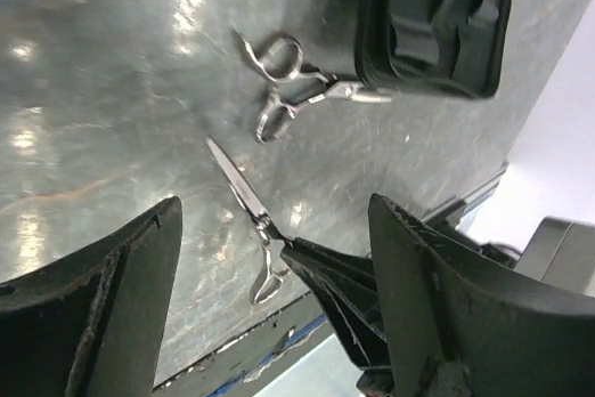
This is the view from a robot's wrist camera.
How far should you strafe to line up with the scissors near (268, 281)? [cm] Reply in plain English. About 0.6 centimeters left.
How far forward along the approach axis does the scissors near (268, 281) sit relative to the gripper's fingertips? [cm] Reply in plain English. It's 5.8 centimeters.
